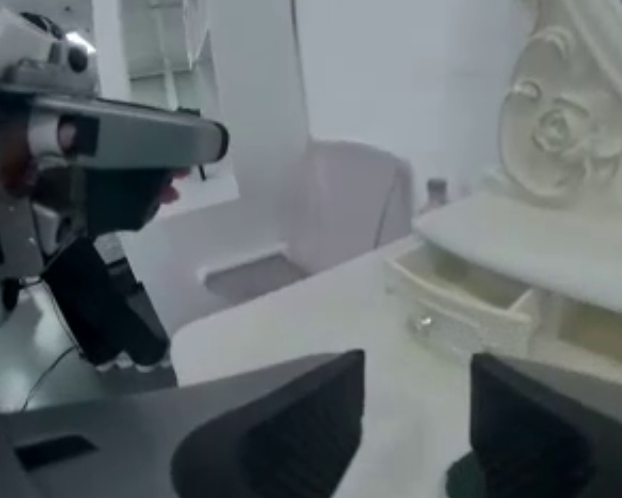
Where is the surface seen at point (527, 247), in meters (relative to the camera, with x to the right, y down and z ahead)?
(0.188, 0.005, 0.242)

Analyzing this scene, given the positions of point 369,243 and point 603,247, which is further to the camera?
point 369,243

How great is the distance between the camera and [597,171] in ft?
0.73

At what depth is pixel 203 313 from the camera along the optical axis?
102.5cm

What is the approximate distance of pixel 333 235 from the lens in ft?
2.56

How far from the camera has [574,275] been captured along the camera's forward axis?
0.621ft

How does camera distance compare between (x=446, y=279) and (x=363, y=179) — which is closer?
(x=446, y=279)

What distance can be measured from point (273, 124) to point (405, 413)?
84.7 cm

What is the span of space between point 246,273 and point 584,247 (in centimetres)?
90.5

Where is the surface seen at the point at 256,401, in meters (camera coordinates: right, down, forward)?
(-0.014, 0.037, 0.081)

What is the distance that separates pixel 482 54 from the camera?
0.33 metres

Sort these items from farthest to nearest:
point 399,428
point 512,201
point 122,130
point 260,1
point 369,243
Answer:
1. point 260,1
2. point 369,243
3. point 512,201
4. point 399,428
5. point 122,130

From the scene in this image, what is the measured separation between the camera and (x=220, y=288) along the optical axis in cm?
99.3

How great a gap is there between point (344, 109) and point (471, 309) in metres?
0.63

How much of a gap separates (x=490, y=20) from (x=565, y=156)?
221mm

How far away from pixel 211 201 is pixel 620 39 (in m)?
0.97

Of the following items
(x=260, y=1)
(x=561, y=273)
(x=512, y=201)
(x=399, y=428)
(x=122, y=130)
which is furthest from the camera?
(x=260, y=1)

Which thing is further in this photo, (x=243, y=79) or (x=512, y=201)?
(x=243, y=79)

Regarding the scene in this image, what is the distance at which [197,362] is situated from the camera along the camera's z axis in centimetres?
36.5

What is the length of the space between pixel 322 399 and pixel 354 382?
0.059 feet

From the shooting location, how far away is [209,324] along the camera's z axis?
16.61 inches

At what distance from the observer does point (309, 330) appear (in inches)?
14.45

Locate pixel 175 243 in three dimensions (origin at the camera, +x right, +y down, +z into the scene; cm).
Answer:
(-38.3, -0.9, 93.9)
